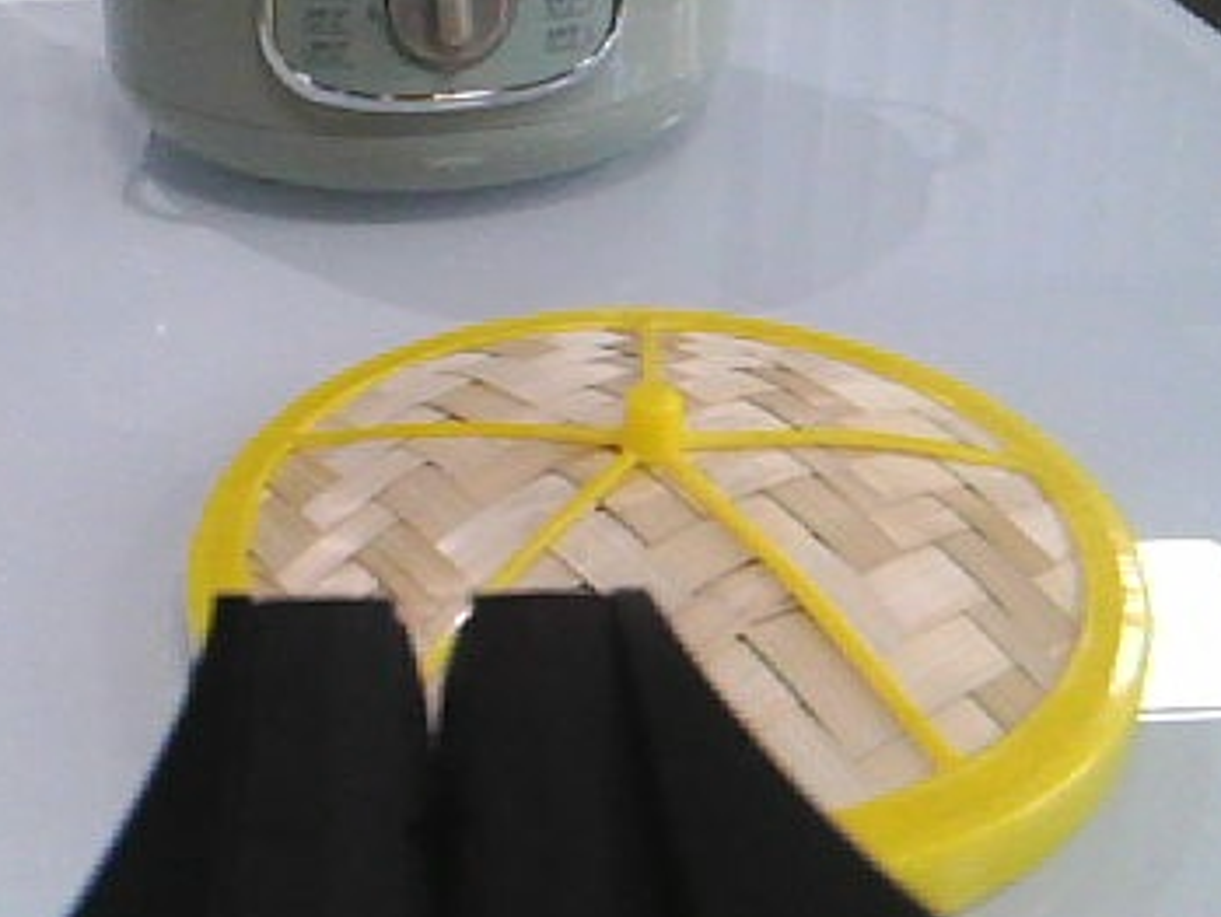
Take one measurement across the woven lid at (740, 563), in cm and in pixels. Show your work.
Physical span ≈ 21.5 cm
Endpoints: (305, 399), (1134, 712)
Apparent span = √((1134 − 305)² + (712 − 399)²) = 886 px
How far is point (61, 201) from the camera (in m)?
0.641
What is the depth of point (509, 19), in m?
0.564
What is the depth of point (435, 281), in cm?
57.2
